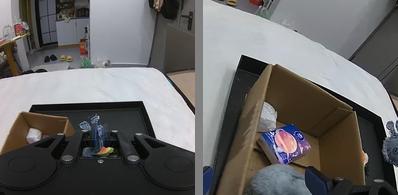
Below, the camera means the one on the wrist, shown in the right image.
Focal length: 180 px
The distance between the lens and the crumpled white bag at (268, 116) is 25 centimeters.
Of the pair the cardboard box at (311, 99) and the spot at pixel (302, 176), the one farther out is the cardboard box at (311, 99).
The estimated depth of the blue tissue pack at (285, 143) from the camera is 25 centimeters.
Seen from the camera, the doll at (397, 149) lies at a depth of 24 centimeters.
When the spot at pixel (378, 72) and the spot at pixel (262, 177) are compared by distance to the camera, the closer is the spot at pixel (262, 177).
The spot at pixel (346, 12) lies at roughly 150 centimeters from the camera.
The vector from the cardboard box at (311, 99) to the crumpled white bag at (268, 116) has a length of 7 centimeters.
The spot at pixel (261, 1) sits 184 centimeters from the camera.
